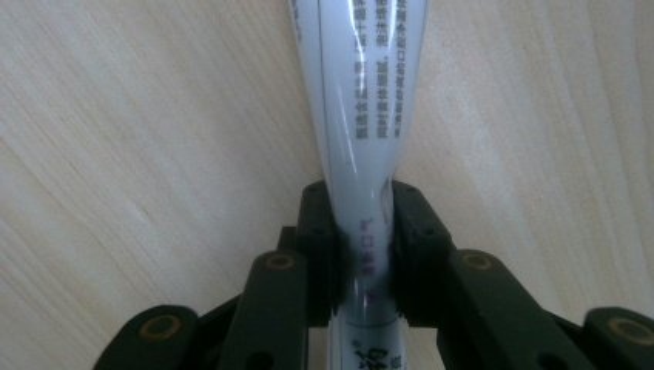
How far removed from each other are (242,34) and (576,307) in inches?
6.20

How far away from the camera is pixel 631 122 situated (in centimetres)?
10.8

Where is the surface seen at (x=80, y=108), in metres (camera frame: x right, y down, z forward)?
(-0.076, -0.023, 0.103)

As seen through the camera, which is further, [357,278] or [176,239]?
[176,239]

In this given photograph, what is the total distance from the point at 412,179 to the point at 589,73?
2.45 inches

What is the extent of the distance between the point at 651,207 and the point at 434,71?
0.09 metres

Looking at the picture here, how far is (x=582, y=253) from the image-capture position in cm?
12.4

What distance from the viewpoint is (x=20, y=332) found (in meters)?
0.13

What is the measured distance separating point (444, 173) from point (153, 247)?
0.10 metres

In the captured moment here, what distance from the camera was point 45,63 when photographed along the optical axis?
9.8 centimetres

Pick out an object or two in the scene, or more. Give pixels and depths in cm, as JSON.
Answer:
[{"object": "toothpaste tube", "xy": [363, 116], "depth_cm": 6.8}]

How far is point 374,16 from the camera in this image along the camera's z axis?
0.209 ft

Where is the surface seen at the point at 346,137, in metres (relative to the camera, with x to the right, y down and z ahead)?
(0.004, -0.010, 0.070)

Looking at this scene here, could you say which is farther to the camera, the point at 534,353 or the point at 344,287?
the point at 344,287

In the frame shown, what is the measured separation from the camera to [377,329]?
0.260 feet

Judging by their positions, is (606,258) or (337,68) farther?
(606,258)

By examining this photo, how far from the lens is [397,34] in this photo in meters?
0.07

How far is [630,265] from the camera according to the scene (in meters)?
0.13
